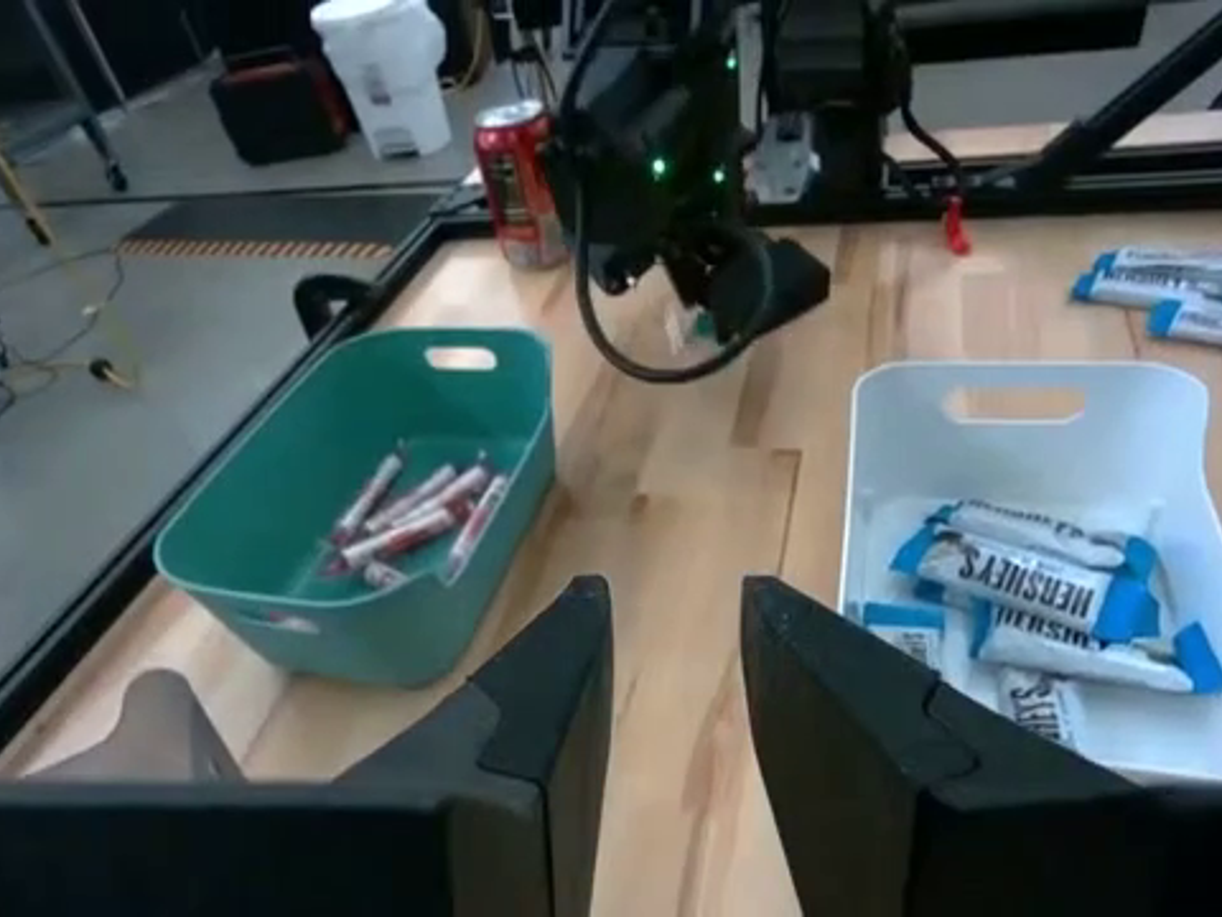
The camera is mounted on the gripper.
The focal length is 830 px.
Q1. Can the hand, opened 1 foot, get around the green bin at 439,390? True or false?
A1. true

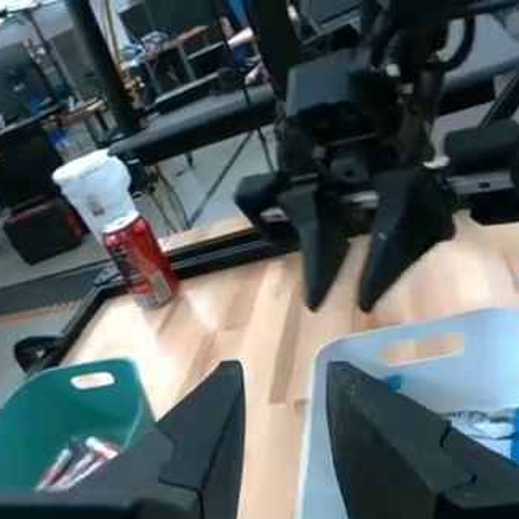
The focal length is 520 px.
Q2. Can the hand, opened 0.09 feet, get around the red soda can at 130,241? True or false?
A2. false

